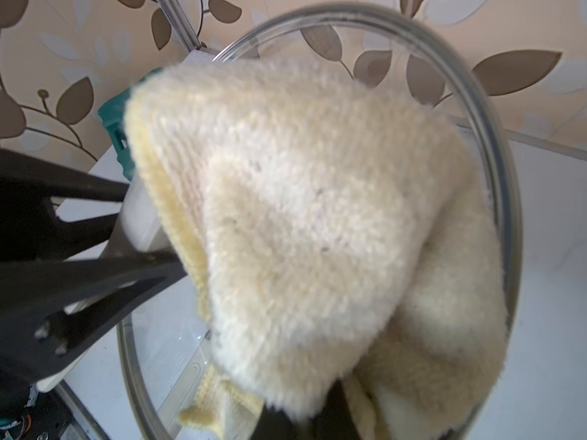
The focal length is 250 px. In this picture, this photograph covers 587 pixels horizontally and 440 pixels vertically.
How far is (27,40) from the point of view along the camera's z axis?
0.471 meters

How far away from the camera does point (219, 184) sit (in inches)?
2.39

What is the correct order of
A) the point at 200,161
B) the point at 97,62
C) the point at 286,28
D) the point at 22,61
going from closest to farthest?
1. the point at 200,161
2. the point at 286,28
3. the point at 22,61
4. the point at 97,62

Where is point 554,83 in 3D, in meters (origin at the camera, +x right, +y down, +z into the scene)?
(0.394, -0.192, 0.365)

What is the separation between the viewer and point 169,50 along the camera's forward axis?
0.683 metres

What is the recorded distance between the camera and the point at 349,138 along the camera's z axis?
0.054 metres

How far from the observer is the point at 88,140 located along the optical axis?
0.617 meters

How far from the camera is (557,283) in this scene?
33.7cm

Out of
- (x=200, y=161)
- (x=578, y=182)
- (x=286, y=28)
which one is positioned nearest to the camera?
(x=200, y=161)

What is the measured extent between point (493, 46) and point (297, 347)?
19.61 inches

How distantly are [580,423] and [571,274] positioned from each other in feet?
0.546

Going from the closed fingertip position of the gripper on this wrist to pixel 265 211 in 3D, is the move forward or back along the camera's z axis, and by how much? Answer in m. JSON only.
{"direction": "back", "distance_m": 0.035}

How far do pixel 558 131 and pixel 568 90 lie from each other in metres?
0.072

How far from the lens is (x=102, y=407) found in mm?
392

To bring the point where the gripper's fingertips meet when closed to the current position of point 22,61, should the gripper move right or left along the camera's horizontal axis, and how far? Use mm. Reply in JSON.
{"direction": "left", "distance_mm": 528}

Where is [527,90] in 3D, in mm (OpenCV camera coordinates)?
(372, -193, 387)

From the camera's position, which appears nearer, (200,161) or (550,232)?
(200,161)

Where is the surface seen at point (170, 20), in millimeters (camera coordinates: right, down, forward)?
(-317, -479, 628)

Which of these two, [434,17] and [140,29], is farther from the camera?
[140,29]

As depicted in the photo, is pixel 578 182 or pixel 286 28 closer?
pixel 286 28

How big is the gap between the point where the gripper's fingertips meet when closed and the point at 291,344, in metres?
0.035

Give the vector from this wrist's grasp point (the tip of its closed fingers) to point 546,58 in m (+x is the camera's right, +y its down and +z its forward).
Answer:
(0.359, -0.264, 0.249)

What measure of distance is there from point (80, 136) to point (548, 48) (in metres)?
0.913

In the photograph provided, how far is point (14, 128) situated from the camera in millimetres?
505

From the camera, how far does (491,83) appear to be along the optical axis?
0.403m

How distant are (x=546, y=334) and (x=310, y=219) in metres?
0.439

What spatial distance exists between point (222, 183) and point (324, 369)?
0.052m
